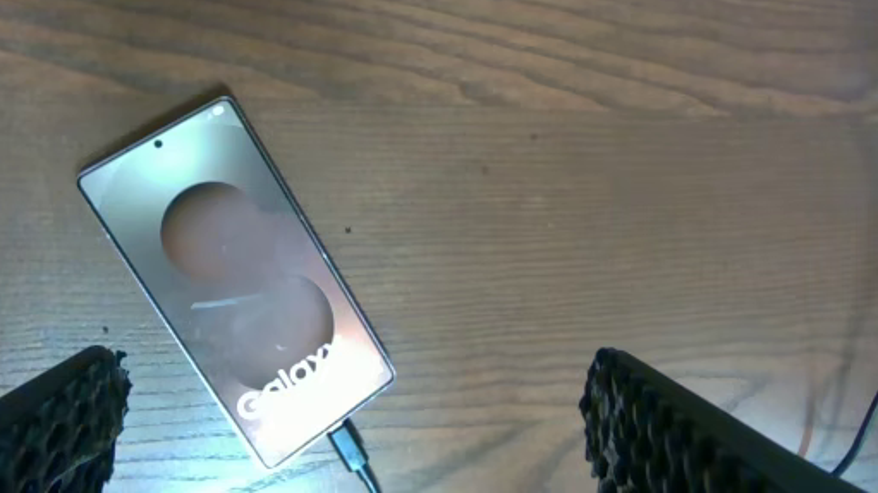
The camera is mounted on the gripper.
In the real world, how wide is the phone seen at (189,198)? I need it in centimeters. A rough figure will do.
8
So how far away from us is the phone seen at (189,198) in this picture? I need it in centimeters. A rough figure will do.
26
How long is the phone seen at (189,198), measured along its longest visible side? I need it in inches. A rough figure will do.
6
